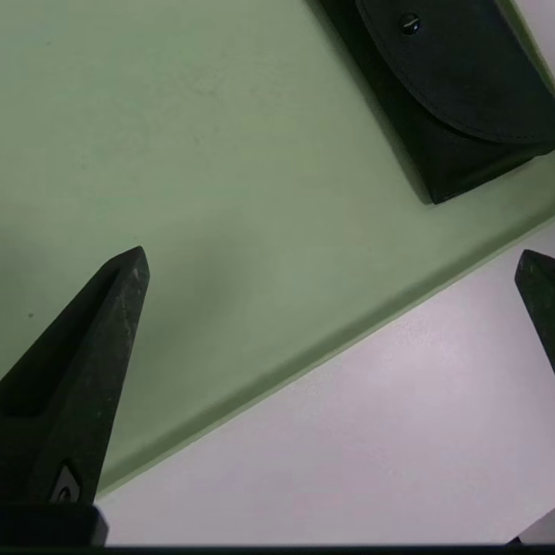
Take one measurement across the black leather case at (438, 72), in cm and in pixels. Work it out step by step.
True span ≈ 6.9 cm
Opposite edges: (381, 106), (512, 31)
Span in pixels = √((512 − 381)² + (106 − 31)²) = 151 px
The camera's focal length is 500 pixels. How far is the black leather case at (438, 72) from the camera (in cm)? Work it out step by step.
Distance = focal length × true span ÷ span in pixels = 500 × 6.9 ÷ 151 = 22.8 cm
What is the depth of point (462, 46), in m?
0.232
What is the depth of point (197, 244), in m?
0.242
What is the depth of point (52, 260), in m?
0.230
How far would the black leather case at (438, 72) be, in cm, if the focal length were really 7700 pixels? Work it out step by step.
Distance = focal length × true span ÷ span in pixels = 7700 × 6.9 ÷ 151 = 351.9 cm
